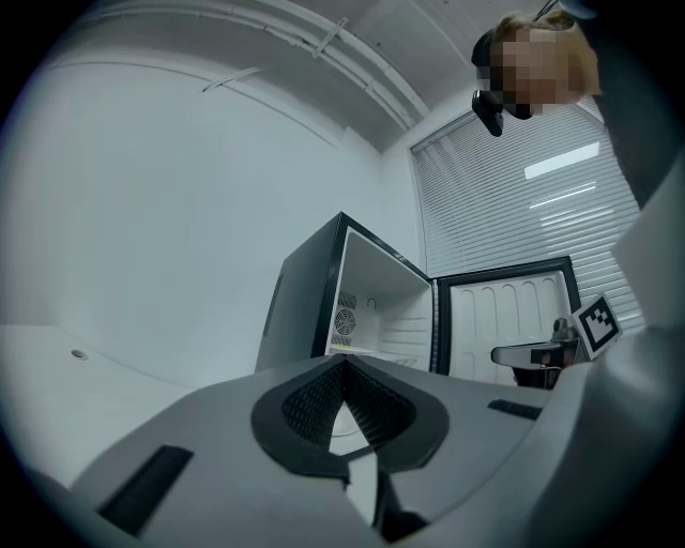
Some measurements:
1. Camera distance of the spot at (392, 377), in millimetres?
73 millimetres
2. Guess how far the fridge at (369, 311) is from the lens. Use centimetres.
59.1 centimetres
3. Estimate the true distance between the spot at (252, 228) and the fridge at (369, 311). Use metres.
0.532 metres
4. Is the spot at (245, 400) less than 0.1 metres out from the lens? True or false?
true
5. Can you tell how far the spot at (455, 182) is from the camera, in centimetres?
65.6 centimetres
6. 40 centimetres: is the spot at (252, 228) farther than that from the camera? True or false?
true
